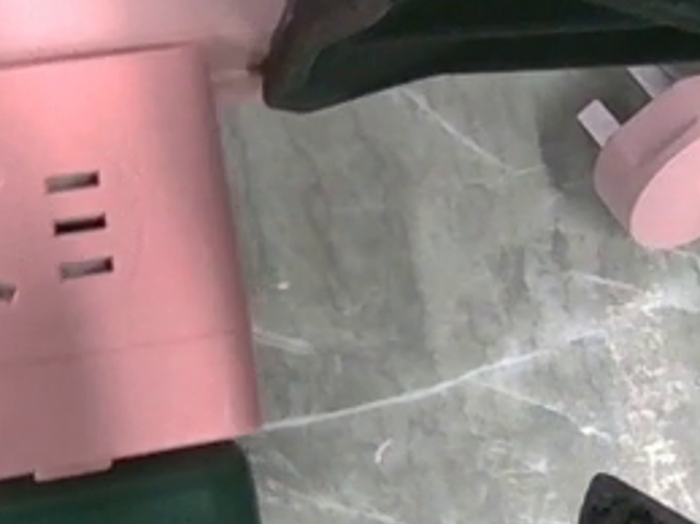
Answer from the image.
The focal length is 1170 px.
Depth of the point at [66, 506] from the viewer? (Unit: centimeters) Looks like 17.3 centimeters.
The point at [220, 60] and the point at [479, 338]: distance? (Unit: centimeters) I'd say 11.5 centimeters.
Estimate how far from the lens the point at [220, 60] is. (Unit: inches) About 7.4 inches from the camera.
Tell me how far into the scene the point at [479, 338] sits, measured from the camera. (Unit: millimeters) The camera is 278 millimeters from the point at [479, 338].
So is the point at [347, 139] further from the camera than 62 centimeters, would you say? No
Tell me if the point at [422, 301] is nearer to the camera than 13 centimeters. No
